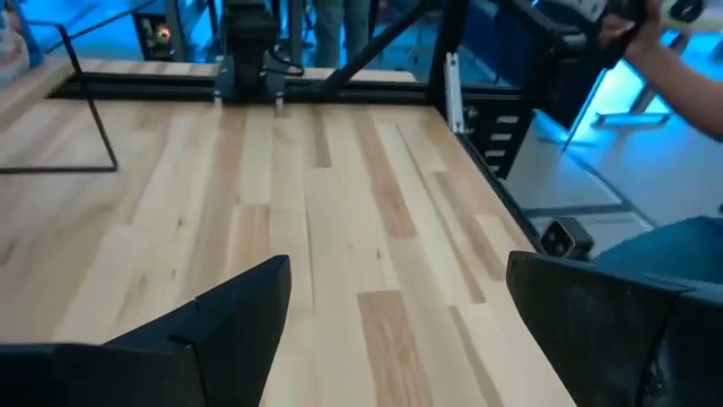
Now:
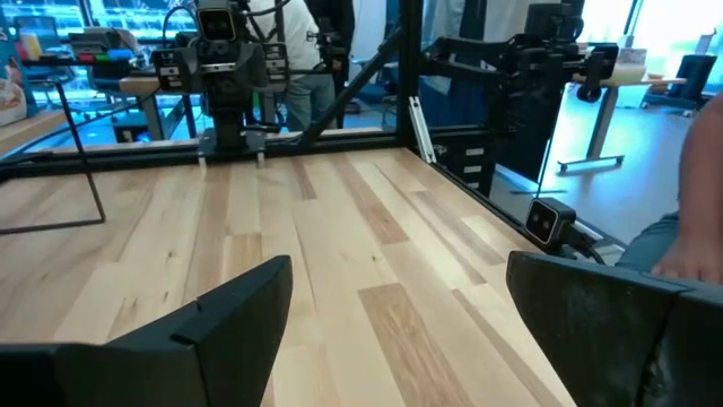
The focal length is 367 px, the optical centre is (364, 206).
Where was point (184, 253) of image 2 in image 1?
[193, 223]
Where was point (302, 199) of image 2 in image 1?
[316, 166]
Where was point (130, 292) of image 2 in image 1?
[139, 264]
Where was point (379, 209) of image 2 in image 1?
[393, 191]
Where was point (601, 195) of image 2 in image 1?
[634, 155]
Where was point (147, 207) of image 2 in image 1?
[159, 156]
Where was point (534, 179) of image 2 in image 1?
[567, 128]
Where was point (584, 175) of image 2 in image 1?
[621, 131]
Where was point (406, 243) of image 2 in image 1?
[413, 241]
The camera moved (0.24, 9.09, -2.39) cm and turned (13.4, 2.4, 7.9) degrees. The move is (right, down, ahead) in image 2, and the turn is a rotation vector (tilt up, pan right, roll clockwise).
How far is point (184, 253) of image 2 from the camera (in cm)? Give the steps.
Match in image 1: (193, 223)
Lens distortion: small
Corrected for the turn = (193, 223) rotated by (-13.4, -2.4, -7.9) degrees = (176, 339)
Disparity in y = 339 − 253 = 86 px
Pixels from centre = 339 − 206 = 133 px
Depth = (focal length × move down − pixels from centre × move ahead) ÷ disparity = (367 × 9.09 − 133 × (-2.39)) ÷ 86 = (3336.03 − (-317.87)) ÷ 86 = 3653.9 ÷ 86 = 42.5 cm
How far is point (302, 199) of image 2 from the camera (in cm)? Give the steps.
Match in image 1: (316, 166)
Lens distortion: small
Corrected for the turn = (316, 166) rotated by (-13.4, -2.4, -7.9) degrees = (301, 260)
Disparity in y = 260 − 199 = 61 px
Pixels from centre = 260 − 206 = 54 px
Depth = (focal length × move down − pixels from centre × move ahead) ÷ disparity = (367 × 9.09 − 54 × (-2.39)) ÷ 61 = (3336.03 − (-129.06)) ÷ 61 = 3465.09 ÷ 61 = 56.8 cm
